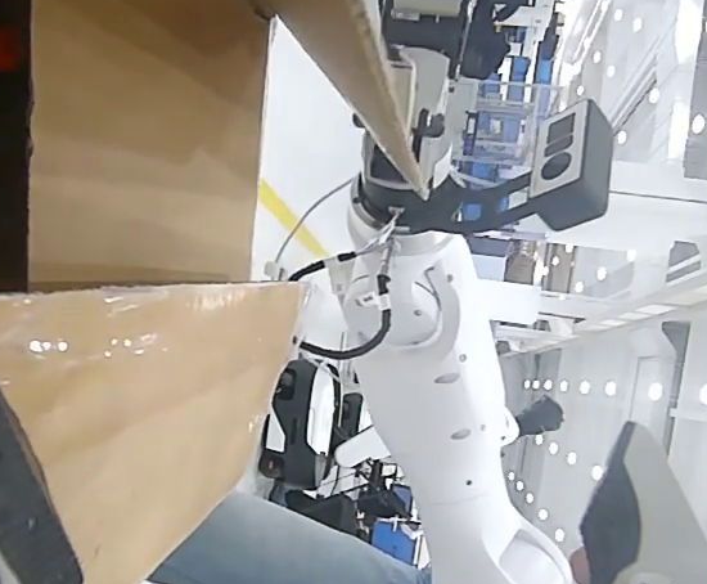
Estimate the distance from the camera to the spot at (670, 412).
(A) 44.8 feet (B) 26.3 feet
(B) 26.3 feet
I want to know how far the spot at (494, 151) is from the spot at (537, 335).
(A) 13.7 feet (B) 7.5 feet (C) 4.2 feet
(B) 7.5 feet
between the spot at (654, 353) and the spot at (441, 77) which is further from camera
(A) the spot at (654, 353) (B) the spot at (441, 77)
(A) the spot at (654, 353)
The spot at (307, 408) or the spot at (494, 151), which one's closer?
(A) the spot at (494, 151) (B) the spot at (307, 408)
(B) the spot at (307, 408)
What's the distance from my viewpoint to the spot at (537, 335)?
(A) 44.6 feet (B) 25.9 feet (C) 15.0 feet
(B) 25.9 feet
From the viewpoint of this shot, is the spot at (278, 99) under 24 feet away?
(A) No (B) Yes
(B) Yes
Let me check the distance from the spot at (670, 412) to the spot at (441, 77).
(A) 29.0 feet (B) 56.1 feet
(A) 29.0 feet
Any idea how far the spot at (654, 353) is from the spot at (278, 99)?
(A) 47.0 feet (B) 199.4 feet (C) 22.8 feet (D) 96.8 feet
(C) 22.8 feet
